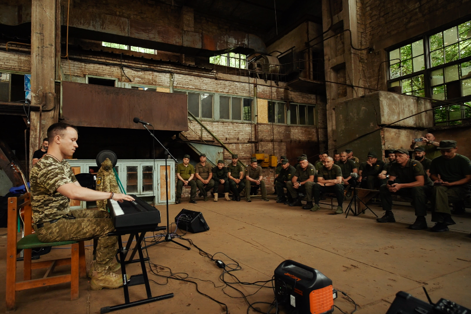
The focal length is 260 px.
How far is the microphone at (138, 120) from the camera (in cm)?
390.2
